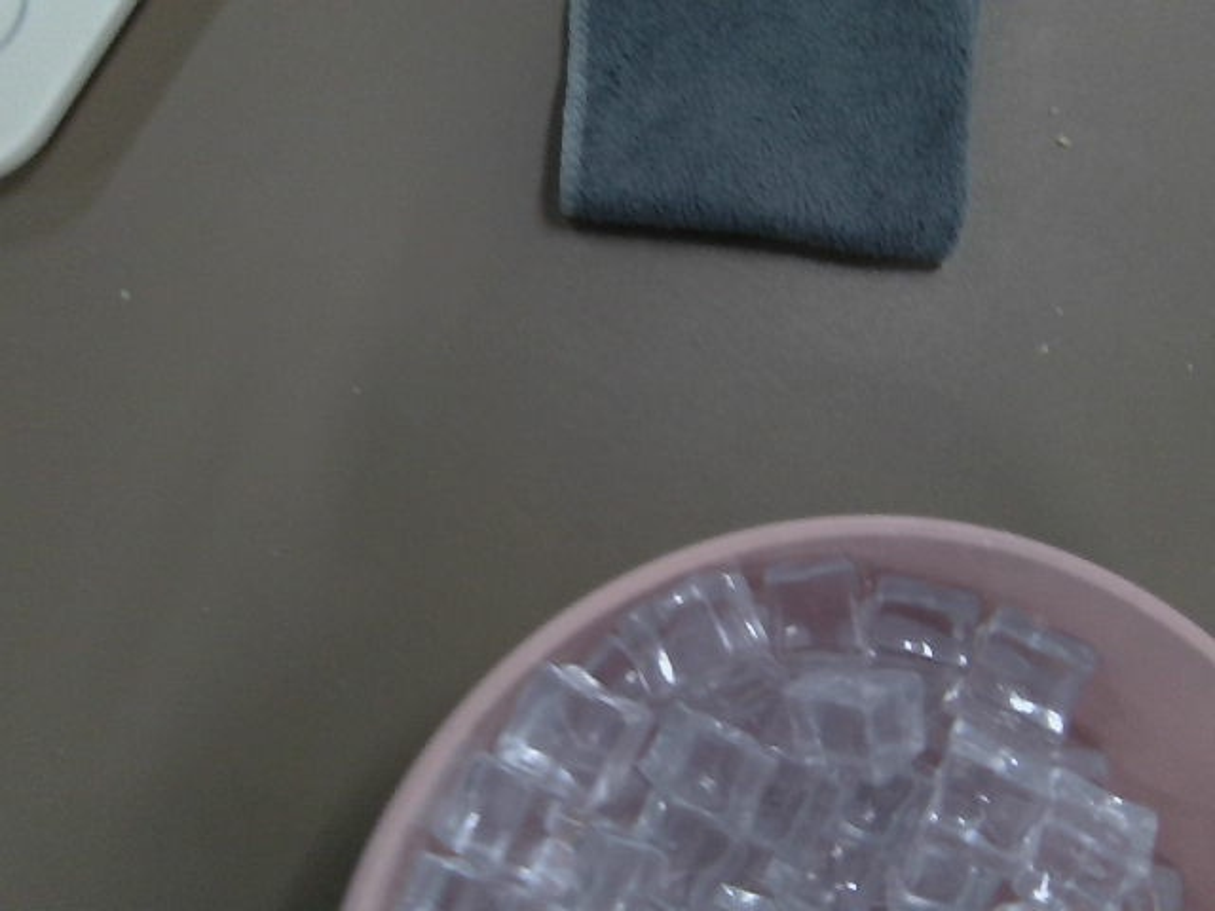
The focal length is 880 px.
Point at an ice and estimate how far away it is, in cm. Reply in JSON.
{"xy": [576, 735], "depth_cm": 18.8}
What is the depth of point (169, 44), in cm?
27.3
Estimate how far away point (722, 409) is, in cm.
26.8
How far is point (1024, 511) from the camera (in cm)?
26.8
